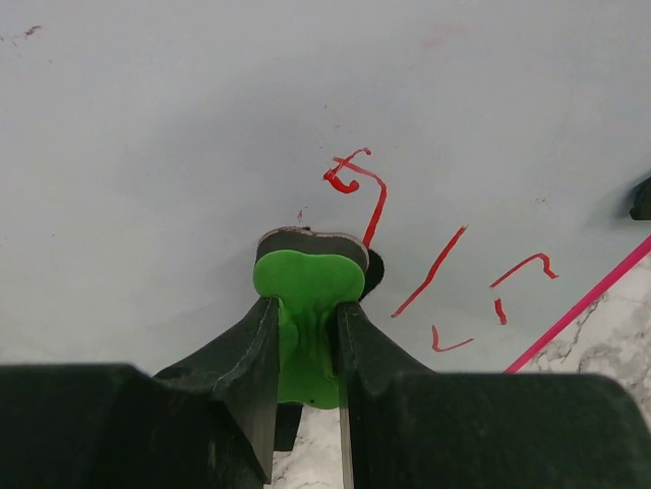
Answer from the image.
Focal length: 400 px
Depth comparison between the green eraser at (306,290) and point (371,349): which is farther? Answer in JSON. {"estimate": "green eraser at (306,290)"}
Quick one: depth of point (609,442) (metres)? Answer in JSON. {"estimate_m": 0.031}
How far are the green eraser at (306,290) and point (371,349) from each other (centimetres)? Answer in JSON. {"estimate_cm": 3.8}
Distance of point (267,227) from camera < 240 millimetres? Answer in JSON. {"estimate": true}
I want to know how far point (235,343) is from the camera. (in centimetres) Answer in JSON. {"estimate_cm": 9.6}
